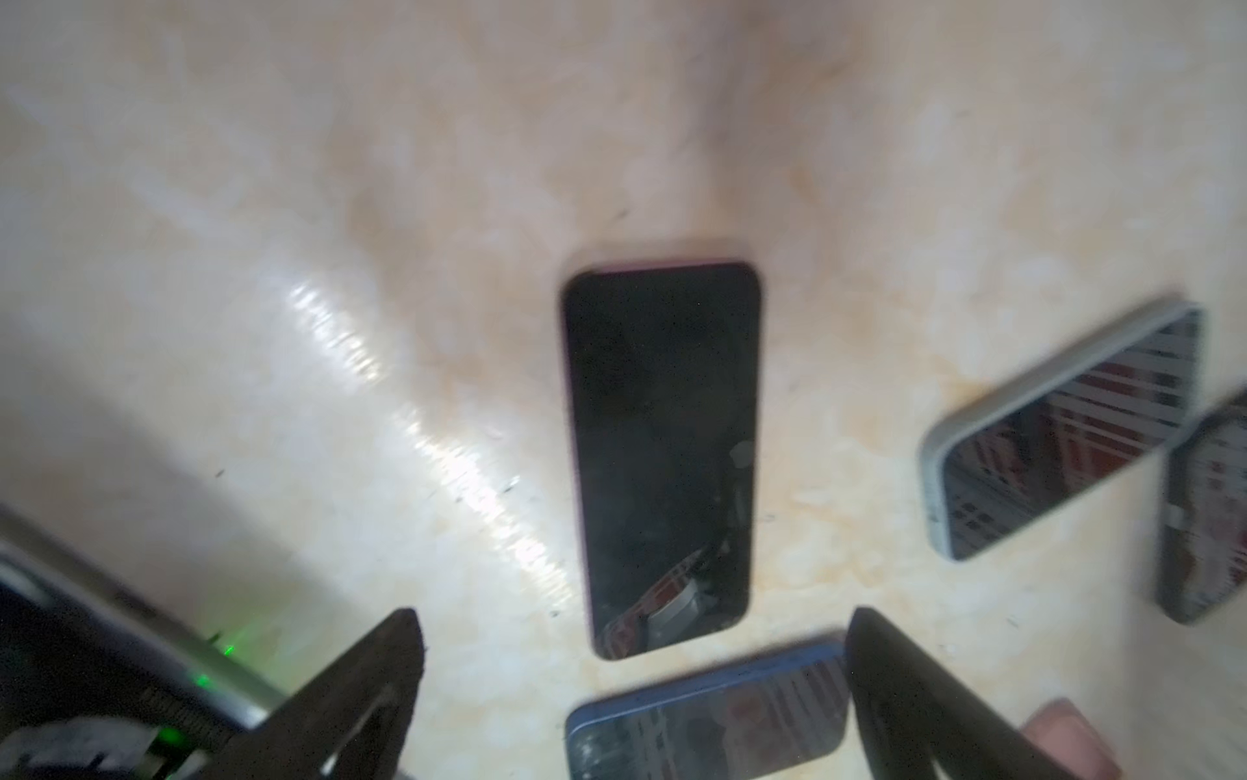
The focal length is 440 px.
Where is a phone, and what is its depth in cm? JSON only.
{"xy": [660, 326], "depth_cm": 14.7}
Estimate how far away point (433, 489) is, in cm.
15.2
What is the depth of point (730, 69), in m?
0.134
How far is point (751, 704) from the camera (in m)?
0.215
